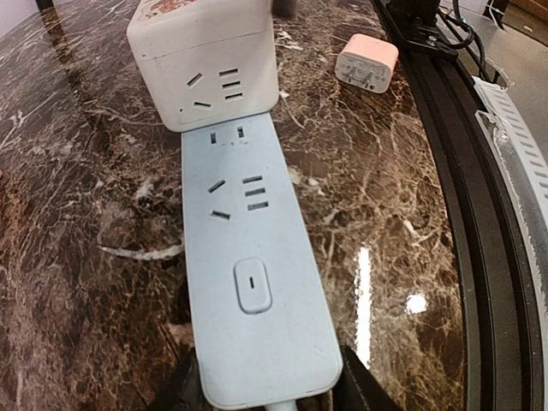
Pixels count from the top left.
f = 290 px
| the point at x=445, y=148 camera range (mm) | 174 |
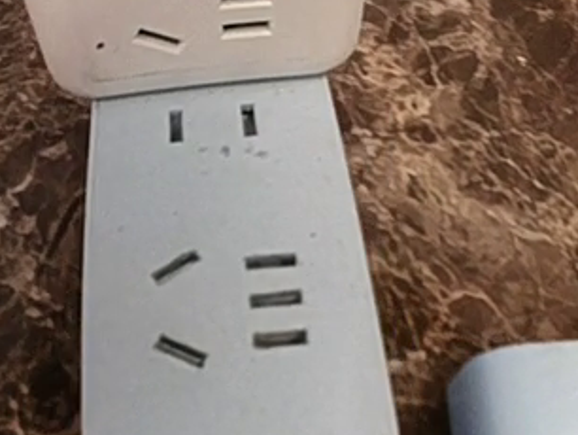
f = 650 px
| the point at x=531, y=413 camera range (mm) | 86 |
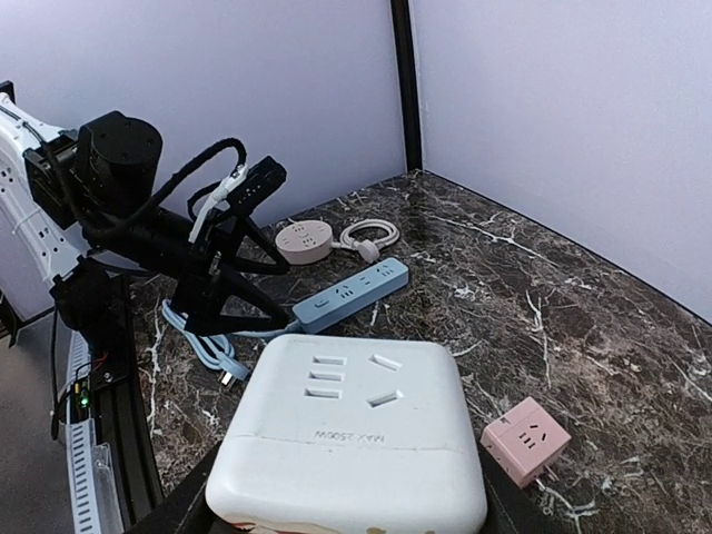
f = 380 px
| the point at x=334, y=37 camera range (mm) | 698 |
